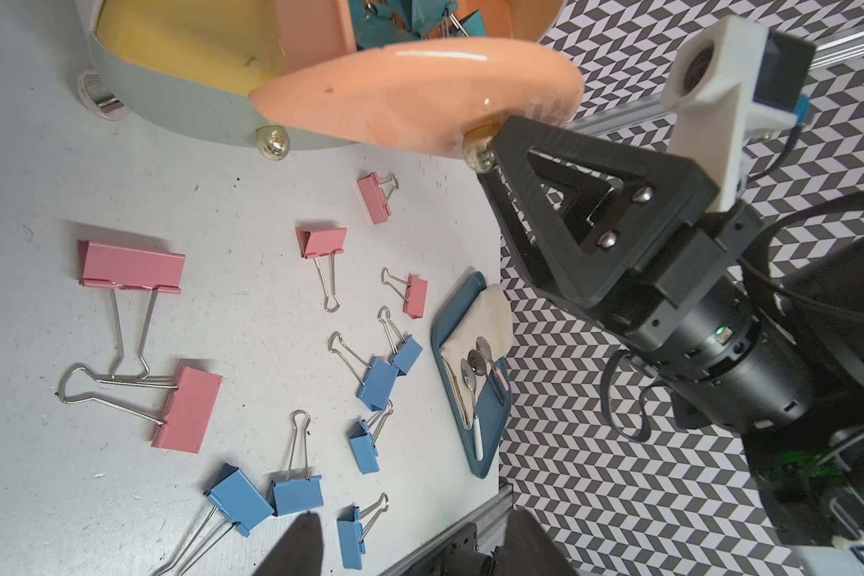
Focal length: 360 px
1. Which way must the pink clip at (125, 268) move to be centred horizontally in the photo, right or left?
right
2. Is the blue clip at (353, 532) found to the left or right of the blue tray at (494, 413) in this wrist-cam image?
left
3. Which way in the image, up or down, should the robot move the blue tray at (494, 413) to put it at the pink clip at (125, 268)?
up
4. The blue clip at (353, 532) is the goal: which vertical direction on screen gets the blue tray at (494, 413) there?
down
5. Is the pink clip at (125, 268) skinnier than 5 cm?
Yep
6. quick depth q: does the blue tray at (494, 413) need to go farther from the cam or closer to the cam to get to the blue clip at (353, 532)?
closer
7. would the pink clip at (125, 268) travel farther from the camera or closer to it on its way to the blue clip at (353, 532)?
farther
